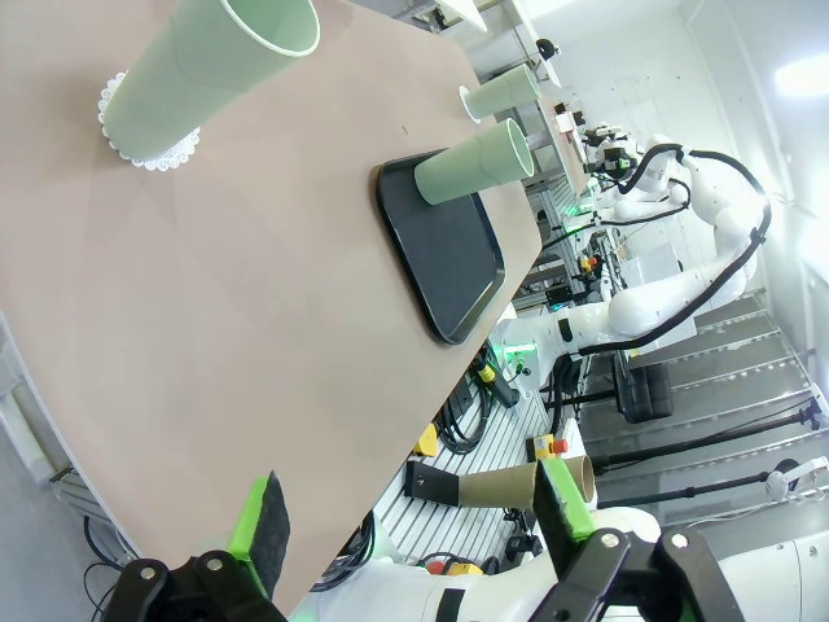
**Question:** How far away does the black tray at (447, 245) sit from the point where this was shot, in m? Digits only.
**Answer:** 0.708

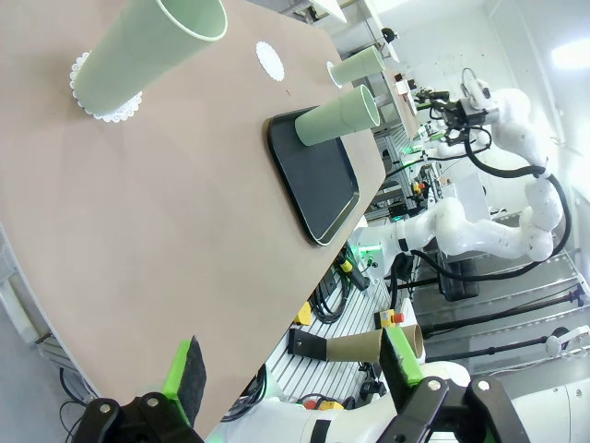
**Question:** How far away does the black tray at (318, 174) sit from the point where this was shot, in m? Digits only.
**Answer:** 0.708

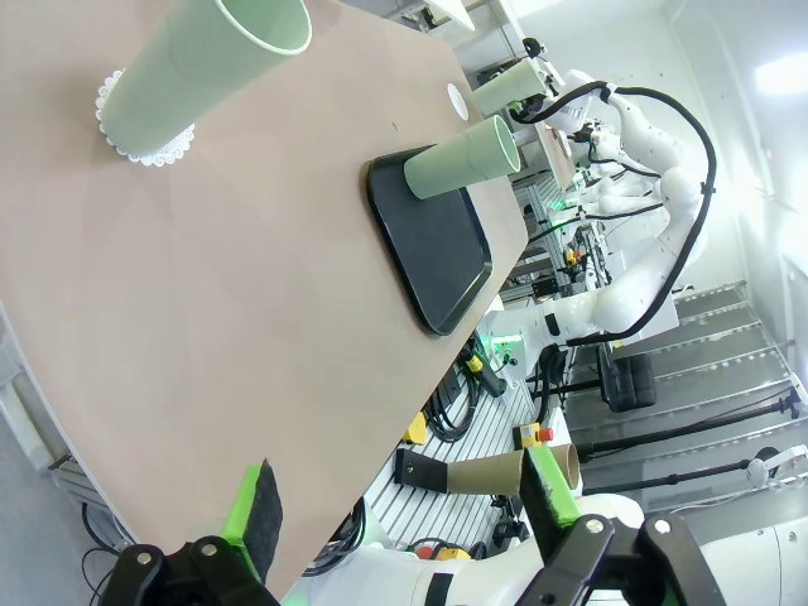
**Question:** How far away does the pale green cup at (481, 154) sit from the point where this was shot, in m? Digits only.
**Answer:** 0.582

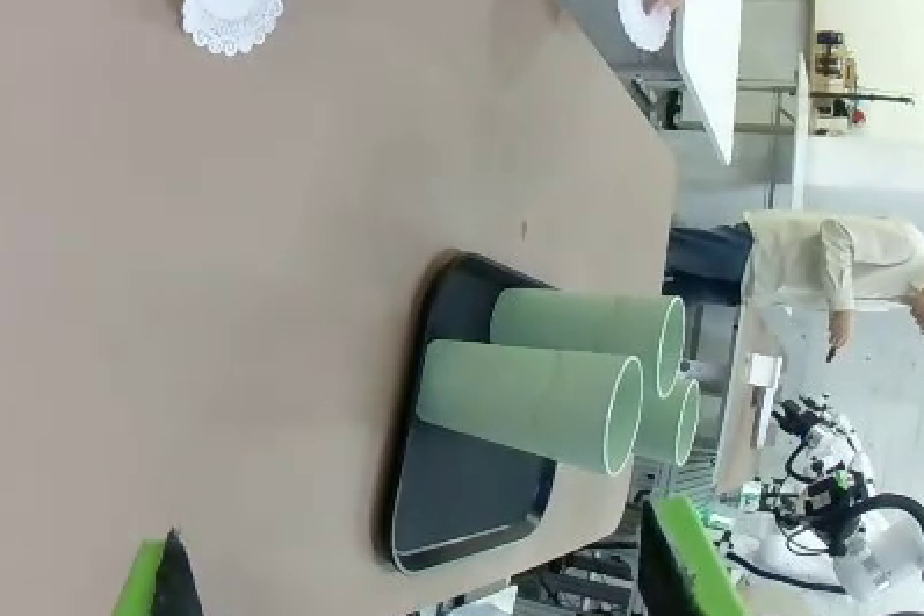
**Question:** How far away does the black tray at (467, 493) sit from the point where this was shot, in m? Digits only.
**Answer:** 0.734

